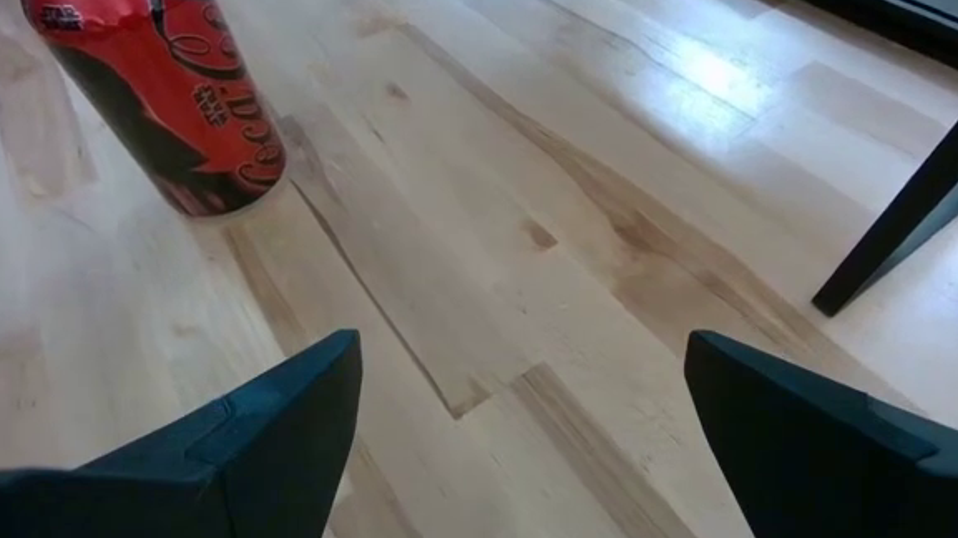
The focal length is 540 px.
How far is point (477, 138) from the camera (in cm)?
30.6
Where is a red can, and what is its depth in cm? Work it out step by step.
Position in the image: (166, 87)
Endpoints: (100, 113), (224, 21)
Apparent span = √((224 − 100)² + (113 − 21)²) = 154 px
Actual span ≈ 6.4 cm
Depth = focal length × actual span / apparent span = 540 × 6.4 / 154 = 22.4 cm
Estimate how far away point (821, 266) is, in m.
0.243
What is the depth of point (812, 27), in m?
0.352
